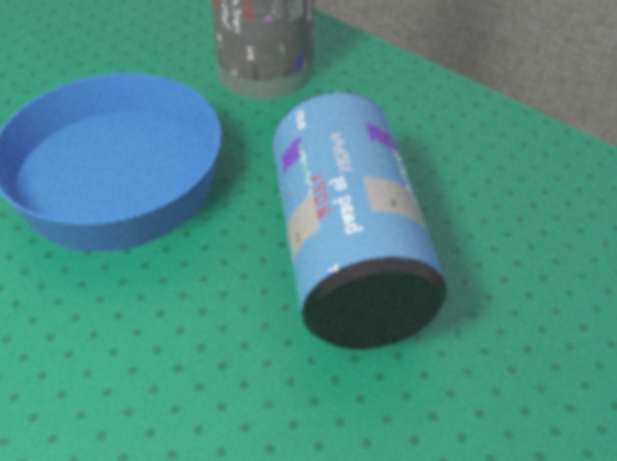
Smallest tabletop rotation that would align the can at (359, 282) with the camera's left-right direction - 82°
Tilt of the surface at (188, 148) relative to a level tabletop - 1°
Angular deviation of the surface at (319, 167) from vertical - 61°
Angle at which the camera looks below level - 48°
